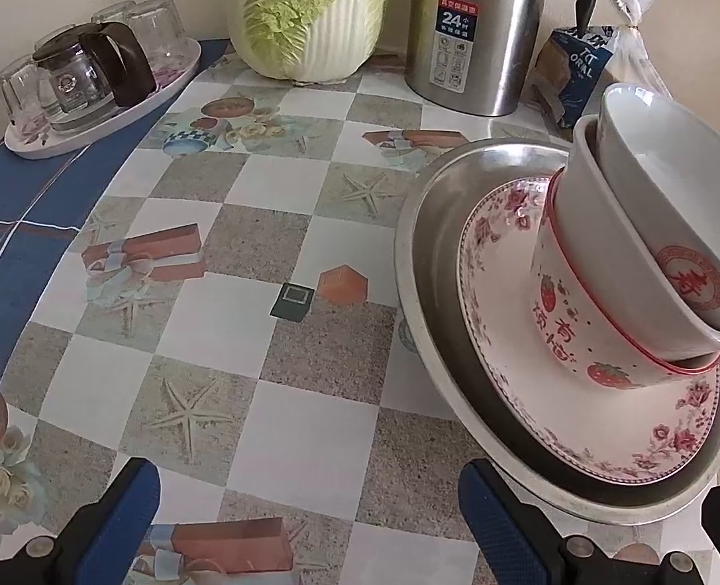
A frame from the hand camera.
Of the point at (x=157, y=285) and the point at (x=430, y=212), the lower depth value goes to the point at (x=430, y=212).
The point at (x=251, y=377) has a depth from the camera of 210 mm.
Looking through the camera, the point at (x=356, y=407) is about 204 mm away.
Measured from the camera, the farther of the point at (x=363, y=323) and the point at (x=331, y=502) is the point at (x=363, y=323).
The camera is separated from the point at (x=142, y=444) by 182 mm.
